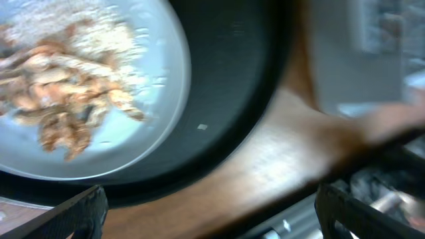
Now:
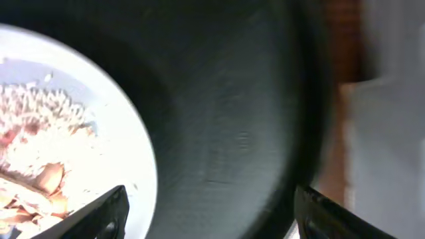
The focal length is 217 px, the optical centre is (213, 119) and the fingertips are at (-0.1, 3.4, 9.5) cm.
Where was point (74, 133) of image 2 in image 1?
[115, 27]
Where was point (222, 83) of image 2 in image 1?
out of view
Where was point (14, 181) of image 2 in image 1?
[85, 61]
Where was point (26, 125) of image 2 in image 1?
[78, 21]
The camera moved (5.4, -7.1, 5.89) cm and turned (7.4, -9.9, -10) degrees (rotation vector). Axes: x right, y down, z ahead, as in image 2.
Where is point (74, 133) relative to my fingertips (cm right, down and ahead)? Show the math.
Same point in image 1: (115, 27)
Lens distortion: small
Without the rotation = (115, 27) rotated by (-7.4, 9.9, 10) degrees = (174, 51)
Parallax in x = 174 - 74 = 100 px
Pixels from centre = 174 - 213 = -39 px
Depth = (focal length * move right - pixels from centre * move ahead) / parallax = (217 * 5.4 - (-39) * 5.89) / 100 = (1171.8 - (-229.71)) / 100 = 1401.51 / 100 = 14.0 cm
Right of the camera = (x - centre x) * depth / focal length = (74 - 213) * 14.0 / 217 = -9.0 cm
Down from the camera = (y - centre y) * depth / focal length = (133 - 119) * 14.0 / 217 = 0.9 cm
Offset = (right, down, depth) - fingertips = (-9.0, 0.9, 14.0) - (-0.1, 3.4, 9.5) = (-8.9, -2.5, 4.5) cm
Between the fingers? no
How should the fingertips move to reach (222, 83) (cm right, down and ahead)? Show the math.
Same point in image 1: out of view, so can't triangulate
Depth by eye: about 16.3 cm
Right of the camera = (x - centre x) * depth / focal length = (222 - 213) * 16.3 / 217 = 0.7 cm
Down from the camera = (y - centre y) * depth / focal length = (83 - 119) * 16.3 / 217 = -2.7 cm
Offset = (right, down, depth) - fingertips = (0.7, -2.7, 16.3) - (-0.1, 3.4, 9.5) = (0.8, -6.1, 6.8) cm
Between the fingers? no
